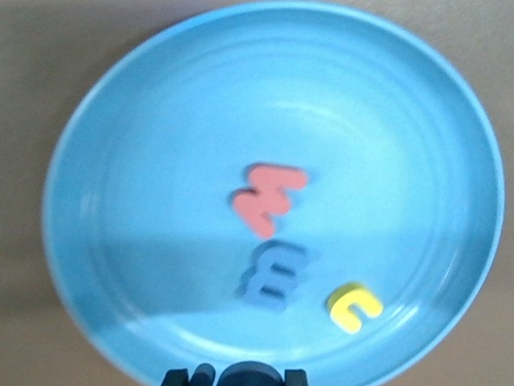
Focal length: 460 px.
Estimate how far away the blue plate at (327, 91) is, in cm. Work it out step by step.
True span ≈ 19.3 cm
Opposite edges: (48, 173), (501, 225)
Span in the image = sqrt((501 - 48)^2 + (225 - 173)^2) = 456 px
Distance = focal length * true span / span in the image = 460 * 19.3 / 456 = 19.5 cm
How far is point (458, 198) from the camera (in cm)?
20.7
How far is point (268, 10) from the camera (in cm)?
16.1
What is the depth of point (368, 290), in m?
0.233
